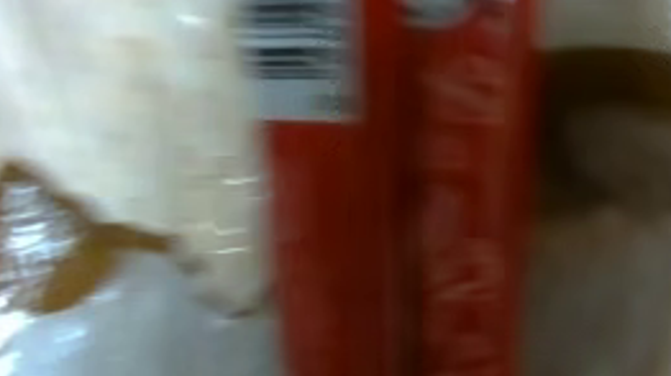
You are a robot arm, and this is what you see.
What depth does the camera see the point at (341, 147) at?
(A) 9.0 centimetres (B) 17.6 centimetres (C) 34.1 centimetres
A
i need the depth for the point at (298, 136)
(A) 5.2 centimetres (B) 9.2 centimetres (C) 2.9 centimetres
B
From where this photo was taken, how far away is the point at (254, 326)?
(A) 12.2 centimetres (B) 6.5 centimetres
A
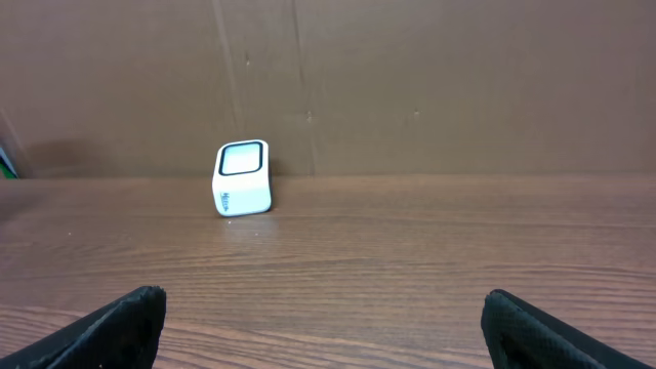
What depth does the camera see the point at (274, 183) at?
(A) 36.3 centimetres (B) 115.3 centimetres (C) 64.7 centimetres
C
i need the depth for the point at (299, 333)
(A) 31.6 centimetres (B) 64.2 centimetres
A
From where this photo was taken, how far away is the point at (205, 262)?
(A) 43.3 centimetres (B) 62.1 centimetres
A
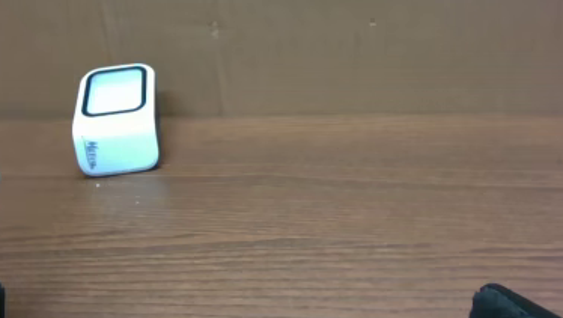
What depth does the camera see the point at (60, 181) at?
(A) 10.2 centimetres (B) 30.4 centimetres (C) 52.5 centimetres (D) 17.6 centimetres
C
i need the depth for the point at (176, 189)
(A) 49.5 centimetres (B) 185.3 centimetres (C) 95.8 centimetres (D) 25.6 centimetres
A
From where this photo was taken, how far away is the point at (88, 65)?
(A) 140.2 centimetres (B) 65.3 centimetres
B
